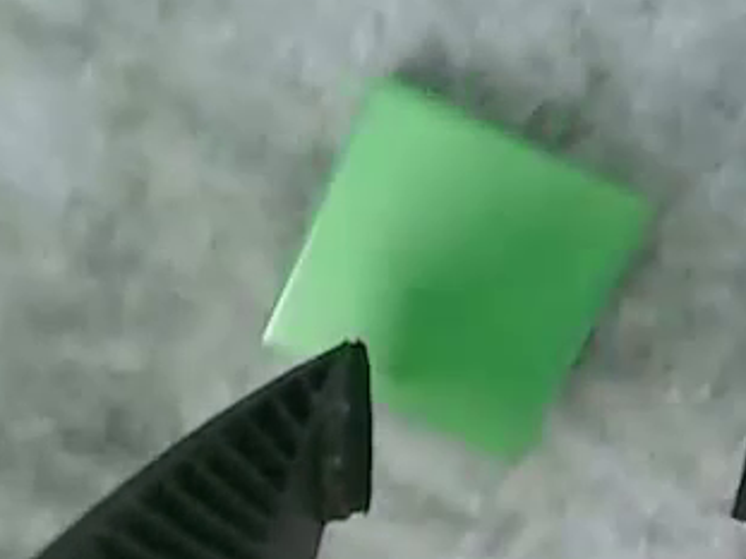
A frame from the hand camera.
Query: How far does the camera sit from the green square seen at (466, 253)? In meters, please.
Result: 0.129 m
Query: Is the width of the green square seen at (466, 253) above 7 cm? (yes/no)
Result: no
